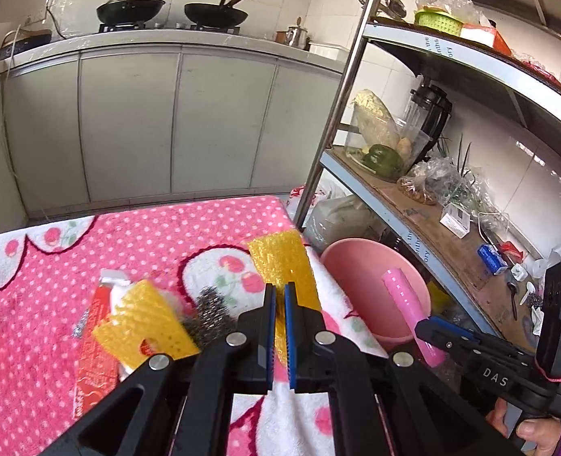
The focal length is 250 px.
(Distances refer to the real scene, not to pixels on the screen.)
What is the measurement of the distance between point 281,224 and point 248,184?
904mm

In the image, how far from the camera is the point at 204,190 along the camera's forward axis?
1.15 metres

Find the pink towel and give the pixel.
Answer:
(40,301)

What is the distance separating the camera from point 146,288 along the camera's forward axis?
0.15 meters

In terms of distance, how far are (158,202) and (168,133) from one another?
0.34 m

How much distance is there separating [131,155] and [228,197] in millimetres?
534

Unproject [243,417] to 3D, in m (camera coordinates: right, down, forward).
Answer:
(-0.033, 0.170, 0.176)

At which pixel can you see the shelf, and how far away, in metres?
[424,216], 0.489 metres

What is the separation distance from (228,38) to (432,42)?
0.71 m

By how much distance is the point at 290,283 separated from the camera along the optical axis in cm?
12.1

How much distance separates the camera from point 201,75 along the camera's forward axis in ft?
2.57

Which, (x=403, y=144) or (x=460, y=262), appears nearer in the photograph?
(x=460, y=262)

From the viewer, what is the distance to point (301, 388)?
66mm

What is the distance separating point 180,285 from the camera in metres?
0.27

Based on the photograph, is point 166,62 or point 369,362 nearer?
point 369,362

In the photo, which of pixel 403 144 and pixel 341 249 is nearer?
pixel 341 249

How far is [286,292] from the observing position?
0.12 meters

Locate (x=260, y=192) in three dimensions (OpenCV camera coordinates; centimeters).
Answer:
(-10.6, -18.9, 130.9)

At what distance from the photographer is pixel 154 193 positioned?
102.0 cm
